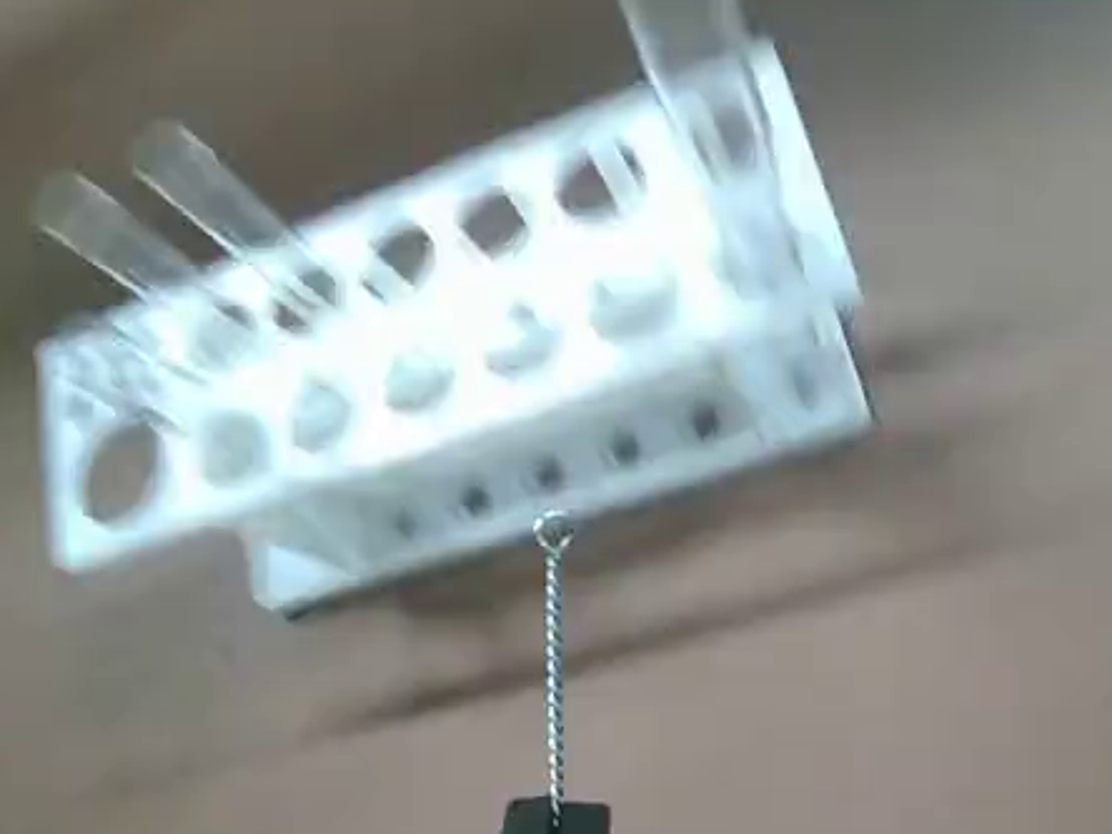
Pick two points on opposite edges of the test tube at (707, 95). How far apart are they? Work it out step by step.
True size ~ 2.4 cm
Opposite edges: (665, 110), (755, 80)
Size in the image = sqrt((755 - 665)**2 + (110 - 80)**2) = 95 px
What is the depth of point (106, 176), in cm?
44.2
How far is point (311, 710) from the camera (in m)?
0.35
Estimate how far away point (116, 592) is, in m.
0.38
